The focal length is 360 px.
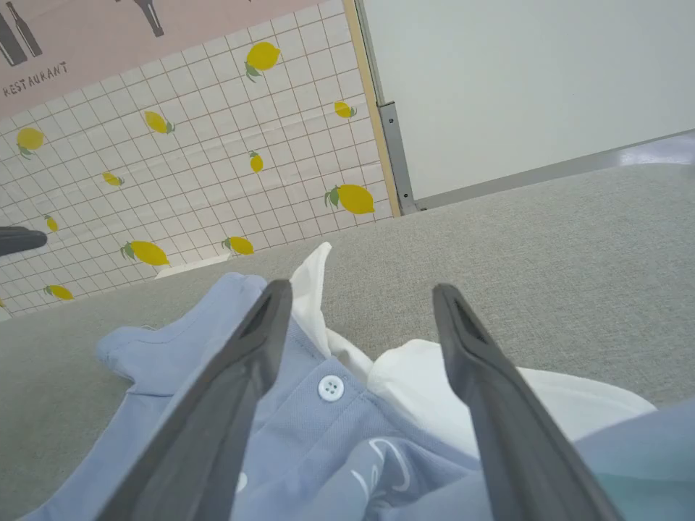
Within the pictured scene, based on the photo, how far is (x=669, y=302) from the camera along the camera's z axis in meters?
0.207

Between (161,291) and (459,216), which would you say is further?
(161,291)

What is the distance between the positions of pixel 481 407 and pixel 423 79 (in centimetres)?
99.6

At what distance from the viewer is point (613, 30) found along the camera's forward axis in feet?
2.797

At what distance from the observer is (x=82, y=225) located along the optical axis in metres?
0.944

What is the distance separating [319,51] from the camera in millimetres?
733

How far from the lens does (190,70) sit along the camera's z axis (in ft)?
2.466

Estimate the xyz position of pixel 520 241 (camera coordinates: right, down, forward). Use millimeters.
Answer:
(143, -16, 292)

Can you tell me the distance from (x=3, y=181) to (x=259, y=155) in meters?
0.667

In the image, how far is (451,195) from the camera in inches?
42.33

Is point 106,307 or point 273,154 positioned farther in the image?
point 273,154

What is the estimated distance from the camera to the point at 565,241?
279 millimetres

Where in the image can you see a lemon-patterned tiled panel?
[190,166]

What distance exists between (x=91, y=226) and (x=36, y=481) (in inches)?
36.13

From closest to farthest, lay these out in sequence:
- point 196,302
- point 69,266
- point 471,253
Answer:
point 471,253, point 196,302, point 69,266

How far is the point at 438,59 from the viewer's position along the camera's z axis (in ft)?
2.925

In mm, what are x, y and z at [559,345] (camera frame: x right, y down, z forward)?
(118, 47, 197)

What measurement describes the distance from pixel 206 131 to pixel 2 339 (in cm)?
57.0
